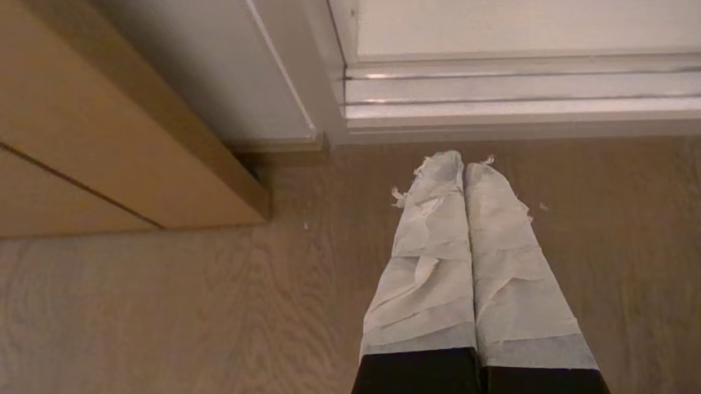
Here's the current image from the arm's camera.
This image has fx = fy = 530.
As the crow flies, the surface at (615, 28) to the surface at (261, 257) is 24in.
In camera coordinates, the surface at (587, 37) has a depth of 29in.
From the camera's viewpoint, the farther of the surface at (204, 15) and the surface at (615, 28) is the surface at (615, 28).
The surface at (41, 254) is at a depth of 32in.
